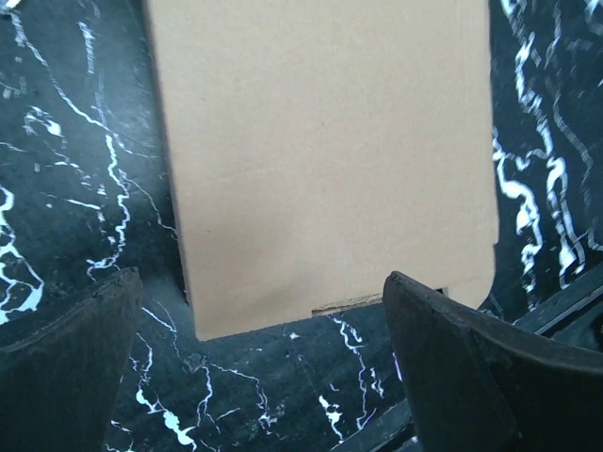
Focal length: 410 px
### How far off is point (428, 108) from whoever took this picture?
22.7 cm or so.

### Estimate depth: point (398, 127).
It's about 22.2 cm away.

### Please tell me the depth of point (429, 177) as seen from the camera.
Approximately 23.2 cm.

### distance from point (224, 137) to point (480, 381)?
I'd say 14.7 cm.

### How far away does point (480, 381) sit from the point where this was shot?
It's about 8.5 cm away.

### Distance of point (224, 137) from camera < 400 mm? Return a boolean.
true

